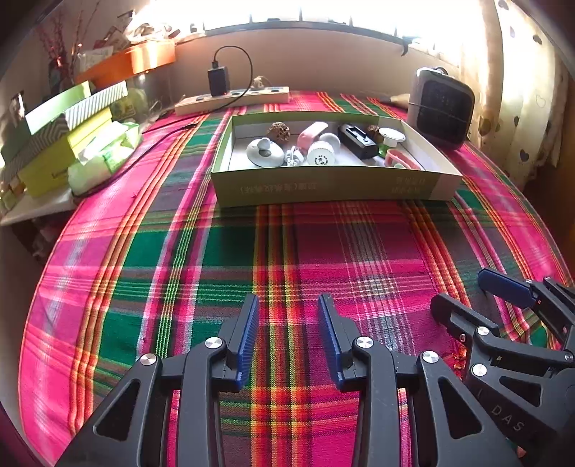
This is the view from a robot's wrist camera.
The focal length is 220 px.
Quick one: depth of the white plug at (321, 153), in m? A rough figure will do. 0.20 m.
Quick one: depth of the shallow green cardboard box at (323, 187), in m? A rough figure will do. 0.17 m.
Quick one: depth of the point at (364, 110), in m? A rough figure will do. 0.39 m.
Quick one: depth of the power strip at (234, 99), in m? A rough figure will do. 0.38 m.
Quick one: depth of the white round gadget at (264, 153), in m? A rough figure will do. 0.20 m.
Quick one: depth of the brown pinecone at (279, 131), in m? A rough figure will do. 0.23 m.
